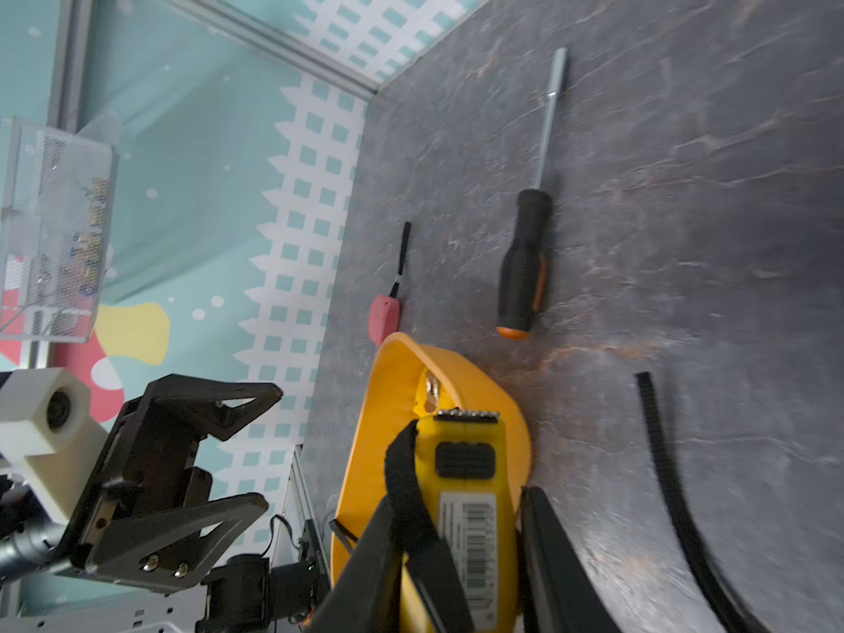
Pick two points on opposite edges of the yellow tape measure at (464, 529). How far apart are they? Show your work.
Physical size ≈ 1.7 cm
Opposite edges: (438, 532), (514, 524)
Size in the image = √((514 − 438)² + (532 − 524)²) = 76 px
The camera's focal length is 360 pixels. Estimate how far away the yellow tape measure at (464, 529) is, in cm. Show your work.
Depth = focal length × physical size / size in the image = 360 × 1.7 / 76 = 8.1 cm
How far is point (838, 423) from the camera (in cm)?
13.1
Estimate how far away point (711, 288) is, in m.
0.172
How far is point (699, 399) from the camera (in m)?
0.169
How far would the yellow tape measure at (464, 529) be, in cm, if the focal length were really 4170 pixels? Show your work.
Depth = focal length × physical size / size in the image = 4170 × 1.7 / 76 = 93.3 cm
